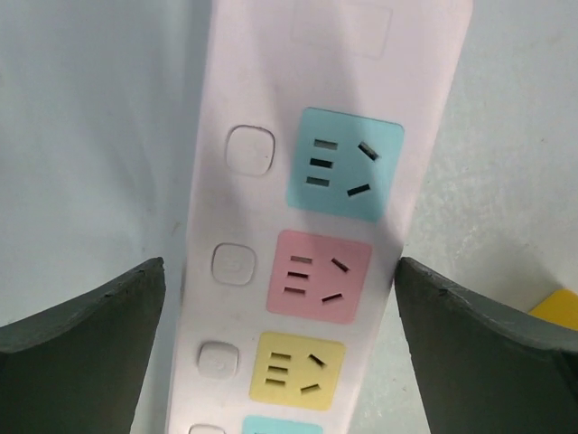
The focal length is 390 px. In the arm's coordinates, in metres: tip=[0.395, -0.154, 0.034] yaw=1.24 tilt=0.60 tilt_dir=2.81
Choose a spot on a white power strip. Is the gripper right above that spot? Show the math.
White power strip: at (327, 81)
Going straight down, the gripper lands at: (279, 267)
Gap right in the picture ≈ 0.015 m
Gap up in the picture ≈ 0.067 m
Picture right, in the arm's axes = (cos(yaw), sin(yaw)) = (cos(1.24), sin(1.24)) = (0.325, 0.946)
Picture up, in the arm's axes = (-sin(yaw), cos(yaw)) = (-0.946, 0.325)
Move = gap right * picture right + gap up * picture up = 0.015 * (0.325, 0.946) + 0.067 * (-0.946, 0.325) = (-0.059, 0.036) m
Target = tip + move = (0.395, -0.154) + (-0.059, 0.036) = (0.336, -0.118) m
Length of the move = sqrt((-0.059)^2 + 0.036^2) = 0.069 m
Lined up (within 0.02 m)? 0.069 >= 0.02, so no
